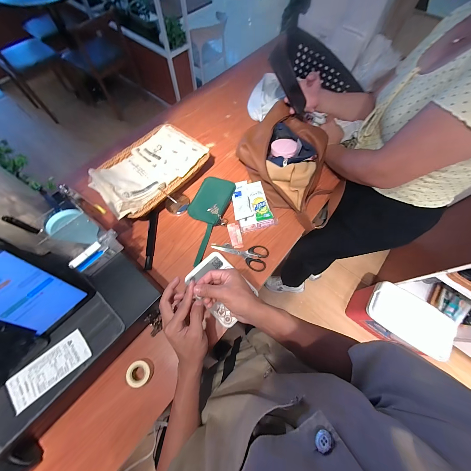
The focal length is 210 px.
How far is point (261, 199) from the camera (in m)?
0.562
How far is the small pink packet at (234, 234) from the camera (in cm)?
54.9
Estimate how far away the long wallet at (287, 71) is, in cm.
55.9
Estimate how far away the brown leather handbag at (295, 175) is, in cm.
58.1
